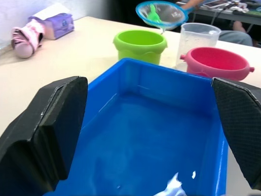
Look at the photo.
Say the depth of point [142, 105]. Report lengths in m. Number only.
0.362

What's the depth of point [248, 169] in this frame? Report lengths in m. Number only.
0.070

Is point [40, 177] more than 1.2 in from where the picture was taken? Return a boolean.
true

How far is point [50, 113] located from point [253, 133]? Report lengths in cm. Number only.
6.9

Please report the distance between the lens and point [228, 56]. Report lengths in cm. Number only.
38.5

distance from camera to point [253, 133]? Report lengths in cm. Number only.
6.6

